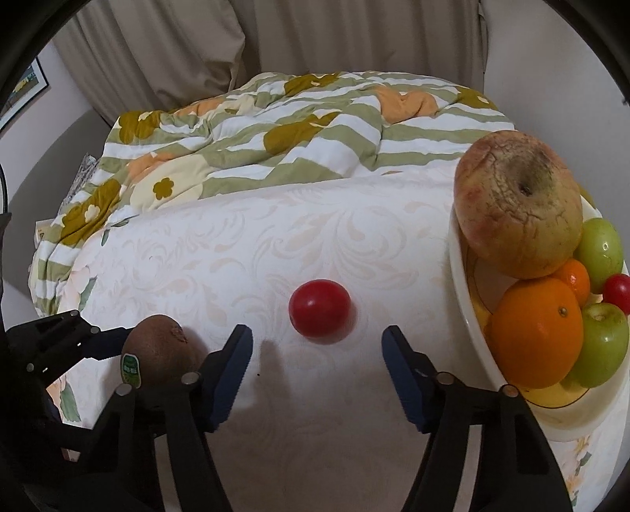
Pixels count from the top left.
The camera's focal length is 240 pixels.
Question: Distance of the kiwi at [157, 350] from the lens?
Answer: 10.5 cm

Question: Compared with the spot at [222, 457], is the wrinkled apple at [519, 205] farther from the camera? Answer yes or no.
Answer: No

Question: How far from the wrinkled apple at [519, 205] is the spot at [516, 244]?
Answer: 1.6 cm

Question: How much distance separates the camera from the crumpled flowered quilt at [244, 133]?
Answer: 58.3 cm

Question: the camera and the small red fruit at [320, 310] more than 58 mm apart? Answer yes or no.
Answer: Yes

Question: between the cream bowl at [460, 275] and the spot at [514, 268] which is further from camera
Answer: The cream bowl at [460, 275]

